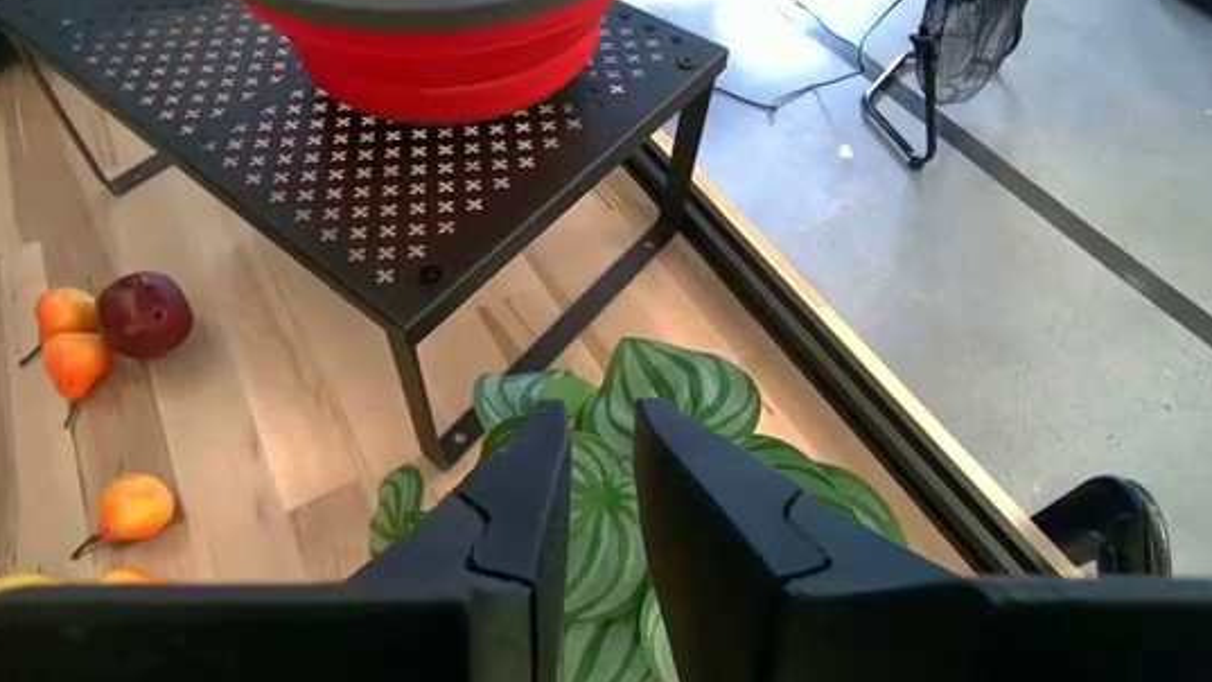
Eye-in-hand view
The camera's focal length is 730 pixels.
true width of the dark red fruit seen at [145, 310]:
1.8 inches.
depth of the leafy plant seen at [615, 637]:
8.7 inches.
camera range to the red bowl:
10.2 inches.
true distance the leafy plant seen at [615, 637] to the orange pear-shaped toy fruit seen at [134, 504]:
9.5 inches.
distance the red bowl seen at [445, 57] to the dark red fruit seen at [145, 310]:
9.2 inches.
